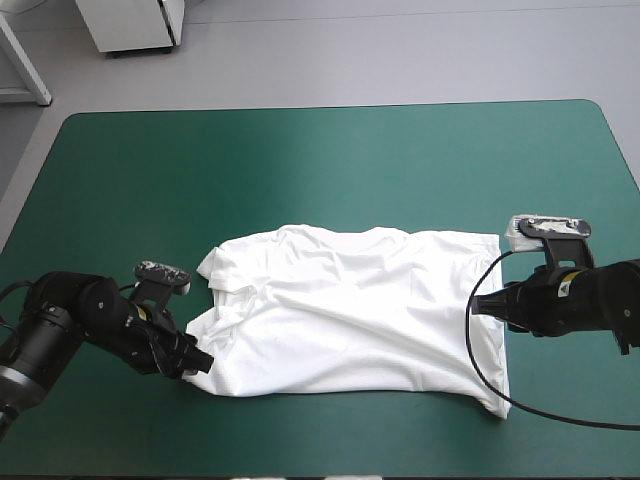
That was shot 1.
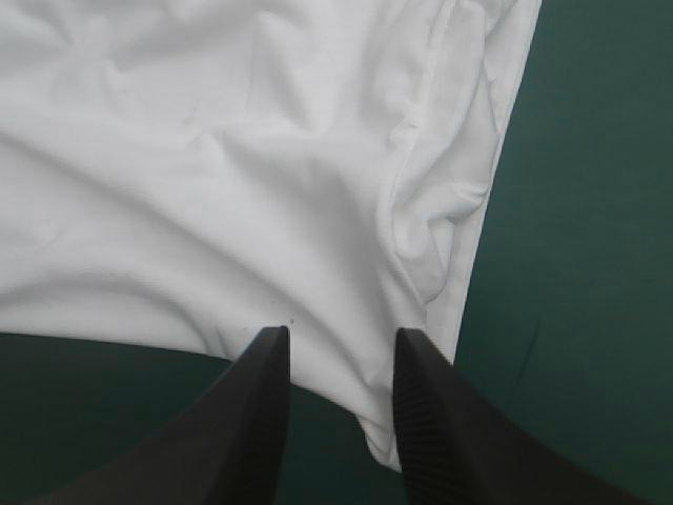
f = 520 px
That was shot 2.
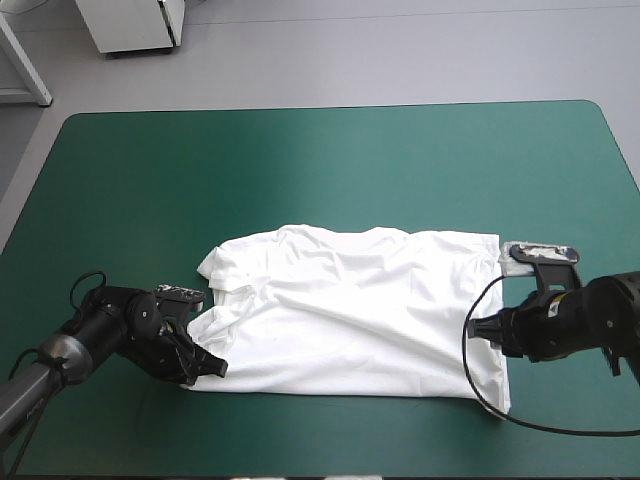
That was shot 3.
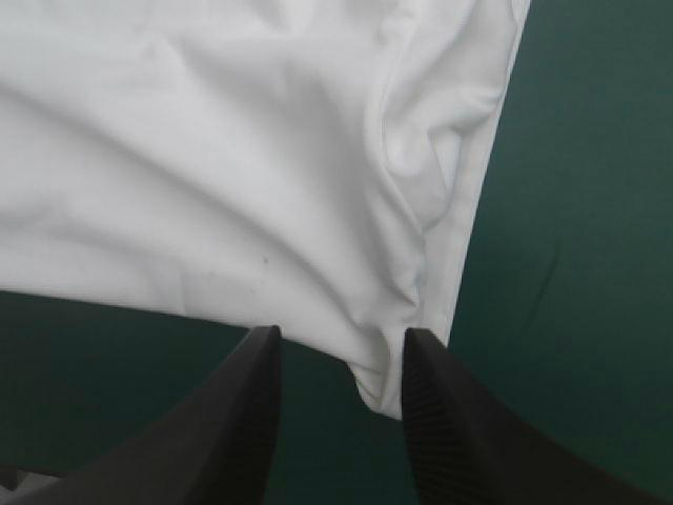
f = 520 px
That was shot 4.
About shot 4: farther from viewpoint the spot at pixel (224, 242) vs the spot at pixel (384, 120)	the spot at pixel (224, 242)
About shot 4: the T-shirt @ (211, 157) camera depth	23.9cm
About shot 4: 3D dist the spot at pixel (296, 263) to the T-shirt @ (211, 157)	6.3cm
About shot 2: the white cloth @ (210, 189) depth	29.4cm
